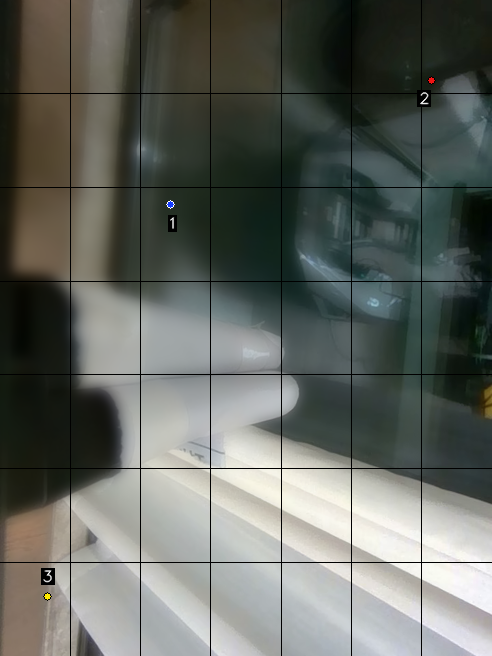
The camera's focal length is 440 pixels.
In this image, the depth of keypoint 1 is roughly 93 centimetres.
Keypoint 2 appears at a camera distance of 56 centimetres.
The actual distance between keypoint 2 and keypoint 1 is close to 54 centimetres.
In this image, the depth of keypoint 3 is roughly 105 centimetres.
